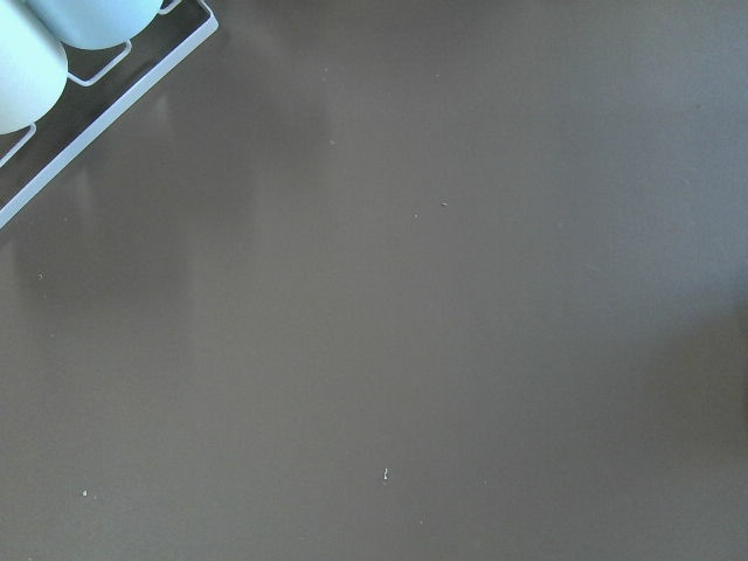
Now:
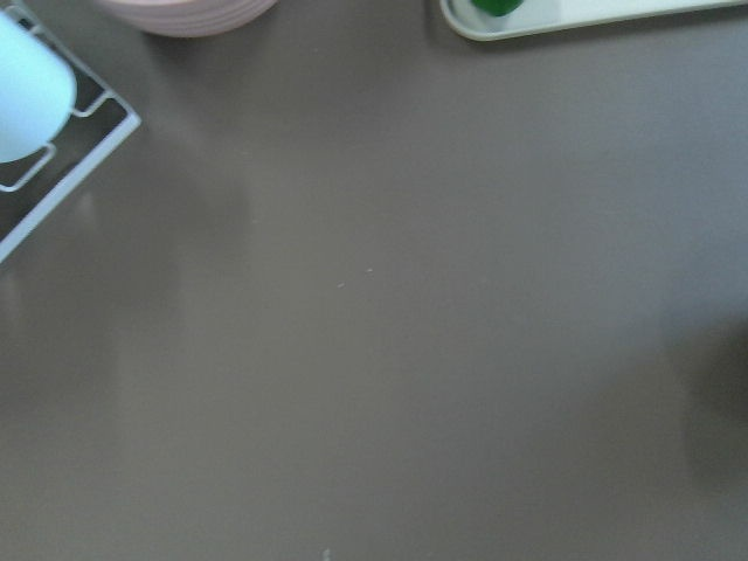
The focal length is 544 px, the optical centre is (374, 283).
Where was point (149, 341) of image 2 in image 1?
[217, 251]
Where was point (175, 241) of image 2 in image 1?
[248, 153]
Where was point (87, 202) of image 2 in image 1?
[161, 105]
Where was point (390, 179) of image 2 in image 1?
[470, 109]
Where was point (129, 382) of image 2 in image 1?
[195, 289]
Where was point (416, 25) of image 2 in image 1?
out of view
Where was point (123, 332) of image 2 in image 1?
[192, 239]
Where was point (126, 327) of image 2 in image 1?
[195, 235]
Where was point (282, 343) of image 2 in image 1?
[347, 264]
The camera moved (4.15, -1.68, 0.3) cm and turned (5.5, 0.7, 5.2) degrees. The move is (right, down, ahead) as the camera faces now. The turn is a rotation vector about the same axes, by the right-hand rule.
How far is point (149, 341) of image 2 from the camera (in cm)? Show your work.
In image 1: (217, 251)
Lens distortion: small
With the camera's turn undone = (217, 251) rotated by (-5.5, -0.7, -5.2) degrees = (210, 318)
Shift in x = 210 - 149 = 61 px
Pixels from centre = 210 - 374 = -164 px
Depth = (focal length · move right - pixels from centre · move ahead) / shift = (544 · 4.15 - (-164) · 0.3) / 61 = (2257.6 - (-49.2)) / 61 = 2306.8 / 61 = 37.8 cm
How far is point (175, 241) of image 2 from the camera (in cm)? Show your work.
In image 1: (248, 153)
Lens distortion: small
With the camera's turn undone = (248, 153) rotated by (-5.5, -0.7, -5.2) degrees = (234, 219)
Shift in x = 234 - 175 = 59 px
Pixels from centre = 234 - 374 = -140 px
Depth = (focal length · move right - pixels from centre · move ahead) / shift = (544 · 4.15 - (-140) · 0.3) / 59 = (2257.6 - (-42)) / 59 = 2299.6 / 59 = 39.0 cm
